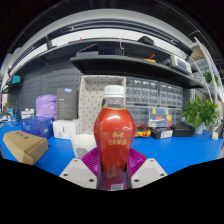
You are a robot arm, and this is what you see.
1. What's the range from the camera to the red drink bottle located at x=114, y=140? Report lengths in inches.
around 3.3 inches
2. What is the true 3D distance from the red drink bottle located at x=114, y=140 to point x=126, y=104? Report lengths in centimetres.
around 50.3 centimetres
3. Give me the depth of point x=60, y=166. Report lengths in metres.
around 0.196 metres
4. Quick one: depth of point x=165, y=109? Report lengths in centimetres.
around 54.5 centimetres
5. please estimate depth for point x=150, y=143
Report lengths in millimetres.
around 413 millimetres
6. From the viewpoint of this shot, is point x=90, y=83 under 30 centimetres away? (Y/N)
N
